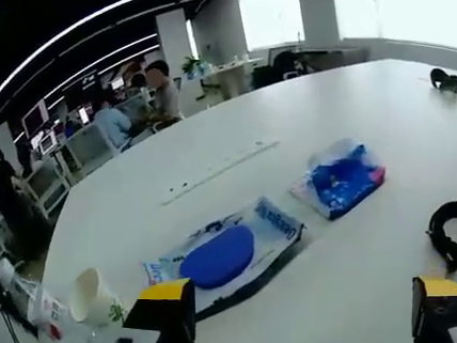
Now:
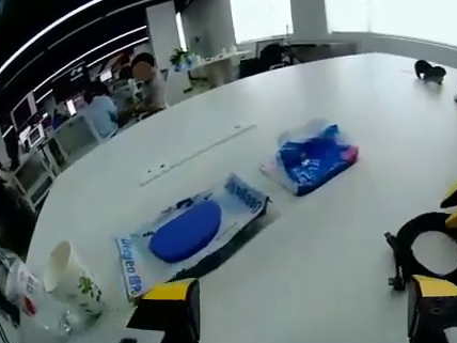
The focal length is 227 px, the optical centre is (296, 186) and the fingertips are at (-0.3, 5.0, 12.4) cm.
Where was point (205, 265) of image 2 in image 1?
[241, 293]
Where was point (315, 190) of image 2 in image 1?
[346, 214]
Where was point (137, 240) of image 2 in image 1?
[166, 265]
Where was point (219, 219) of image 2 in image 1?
[252, 245]
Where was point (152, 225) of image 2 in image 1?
[181, 250]
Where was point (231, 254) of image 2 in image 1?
[267, 282]
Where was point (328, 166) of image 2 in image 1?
[357, 188]
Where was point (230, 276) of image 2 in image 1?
[266, 303]
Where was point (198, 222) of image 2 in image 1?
[230, 248]
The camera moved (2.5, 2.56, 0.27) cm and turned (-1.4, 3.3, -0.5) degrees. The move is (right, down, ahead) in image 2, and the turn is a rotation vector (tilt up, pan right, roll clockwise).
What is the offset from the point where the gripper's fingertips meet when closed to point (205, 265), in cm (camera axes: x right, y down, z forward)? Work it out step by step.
Same point in image 1: (241, 293)
Lens distortion: too large to triangulate
Estimated depth ~ 23.0 cm
Right of the camera ~ -10.2 cm
Down from the camera ~ 8.9 cm
From the fingertips = (right, down, depth) - fingertips = (-10.2, 8.9, 23.0) - (-0.3, 5.0, 12.4) = (-9.9, 3.9, 10.6) cm
Between the fingers? no
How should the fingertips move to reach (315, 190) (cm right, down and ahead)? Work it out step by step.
Same point in image 1: (346, 214)
Lens distortion: small
Corrected for the turn = (346, 214) rotated by (1.4, -3.3, 0.5) degrees = (332, 208)
Shift in y = 208 - 190 = 18 px
Pixels from centre = 208 - 186 = 22 px
Depth = (focal length * move down - pixels from centre * move ahead) / shift = (227 * 2.56 - 22 * 0.27) / 18 = (581.12 - 5.94) / 18 = 575.18 / 18 = 32.0 cm
Right of the camera = (x - centre x) * depth / focal length = (315 - 296) * 32.0 / 227 = 2.7 cm
Down from the camera = (y - centre y) * depth / focal length = (190 - 186) * 32.0 / 227 = 0.6 cm
From the fingertips = (right, down, depth) - fingertips = (2.7, 0.6, 32.0) - (-0.3, 5.0, 12.4) = (3.0, -4.4, 19.6) cm
Between the fingers? no
